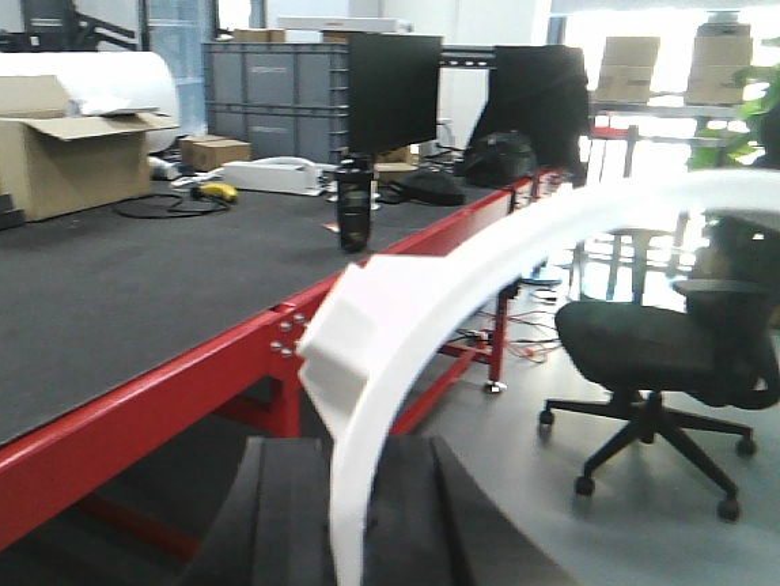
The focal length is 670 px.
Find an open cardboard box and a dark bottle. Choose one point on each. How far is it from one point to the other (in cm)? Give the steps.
Open cardboard box: at (45, 157), depth ≈ 162.0 cm
Dark bottle: at (353, 204), depth ≈ 140.3 cm
Gap across the image ≈ 74.8 cm
Depth gap = 162.0 − 140.3 = 21.7 cm
Straight-line distance = √(gap across the image² + depth gap²) = √(74.8² + 21.7²) = 77.9 cm
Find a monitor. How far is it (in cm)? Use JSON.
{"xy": [394, 89], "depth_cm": 185.9}
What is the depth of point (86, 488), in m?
0.80
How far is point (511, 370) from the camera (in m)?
2.60
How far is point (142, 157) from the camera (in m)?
1.91
